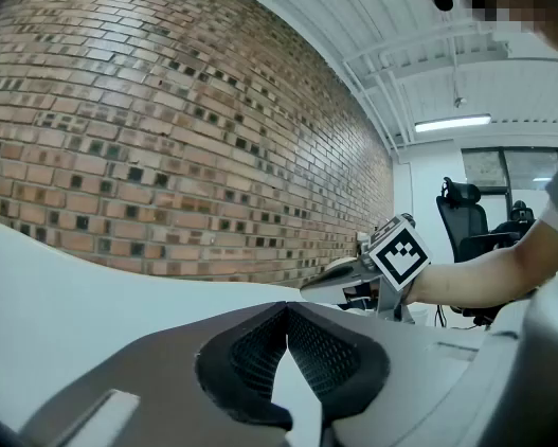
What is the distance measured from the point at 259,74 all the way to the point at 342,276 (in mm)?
1017

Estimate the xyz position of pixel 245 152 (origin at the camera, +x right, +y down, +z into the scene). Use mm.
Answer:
(-150, -316, 661)

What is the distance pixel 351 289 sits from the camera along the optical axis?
8.36 inches

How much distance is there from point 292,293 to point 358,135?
1.791 metres

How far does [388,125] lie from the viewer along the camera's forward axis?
7.742ft

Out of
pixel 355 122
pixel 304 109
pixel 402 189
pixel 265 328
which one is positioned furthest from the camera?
pixel 402 189

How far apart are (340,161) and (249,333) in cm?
140.3

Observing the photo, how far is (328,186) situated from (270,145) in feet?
1.819

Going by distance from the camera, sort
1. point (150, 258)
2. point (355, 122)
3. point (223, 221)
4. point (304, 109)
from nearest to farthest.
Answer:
point (150, 258) → point (223, 221) → point (304, 109) → point (355, 122)

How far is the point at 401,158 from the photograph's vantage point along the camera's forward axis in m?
2.744

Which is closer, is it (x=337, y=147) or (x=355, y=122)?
(x=337, y=147)

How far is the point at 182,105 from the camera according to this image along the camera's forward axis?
466 mm

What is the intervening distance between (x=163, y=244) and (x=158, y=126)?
411 millimetres

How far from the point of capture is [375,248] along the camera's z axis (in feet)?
0.580

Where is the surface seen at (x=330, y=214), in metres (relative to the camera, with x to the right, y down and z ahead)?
(0.380, -0.065, 1.139)

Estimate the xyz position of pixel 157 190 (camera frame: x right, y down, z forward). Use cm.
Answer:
(-40.6, -10.8, 45.2)

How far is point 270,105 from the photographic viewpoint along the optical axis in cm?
73.5

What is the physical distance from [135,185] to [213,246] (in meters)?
0.349

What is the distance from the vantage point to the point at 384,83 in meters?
1.430

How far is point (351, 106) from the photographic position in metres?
1.467

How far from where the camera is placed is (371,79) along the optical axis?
4.770ft

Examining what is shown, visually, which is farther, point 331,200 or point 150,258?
point 331,200

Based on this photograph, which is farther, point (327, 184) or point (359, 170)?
point (359, 170)
